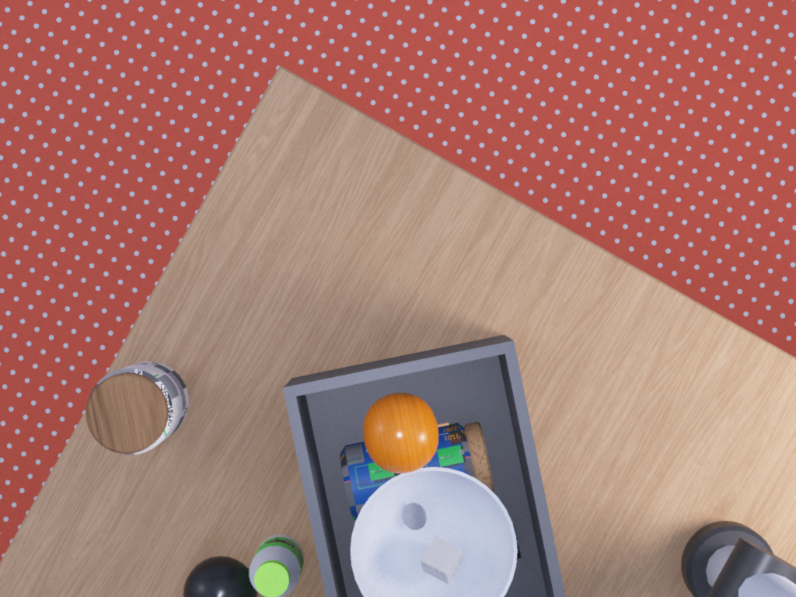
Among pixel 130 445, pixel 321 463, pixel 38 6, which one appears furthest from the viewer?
pixel 38 6

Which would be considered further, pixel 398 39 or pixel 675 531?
pixel 398 39

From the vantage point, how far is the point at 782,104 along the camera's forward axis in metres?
2.32

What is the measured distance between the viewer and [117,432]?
135.6 centimetres

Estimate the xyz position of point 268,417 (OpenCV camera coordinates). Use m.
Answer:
(-0.119, 0.109, 1.488)

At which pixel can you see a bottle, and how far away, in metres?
[277, 566], 1.386 metres

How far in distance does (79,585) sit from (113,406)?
0.23 metres

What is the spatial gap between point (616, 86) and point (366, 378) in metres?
1.08

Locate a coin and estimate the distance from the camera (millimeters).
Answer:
[414,516], 1412 millimeters

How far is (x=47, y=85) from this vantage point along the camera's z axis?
231.9 centimetres

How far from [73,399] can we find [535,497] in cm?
112.3

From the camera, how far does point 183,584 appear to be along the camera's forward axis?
149.1cm

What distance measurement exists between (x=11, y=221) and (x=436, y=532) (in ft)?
3.69

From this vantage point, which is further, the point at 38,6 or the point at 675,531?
the point at 38,6

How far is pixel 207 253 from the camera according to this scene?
4.872 ft

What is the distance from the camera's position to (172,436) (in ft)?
4.88

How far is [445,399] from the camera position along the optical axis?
4.871ft

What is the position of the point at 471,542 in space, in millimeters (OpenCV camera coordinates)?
(65, 215, 1420)

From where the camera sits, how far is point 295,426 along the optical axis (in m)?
1.37
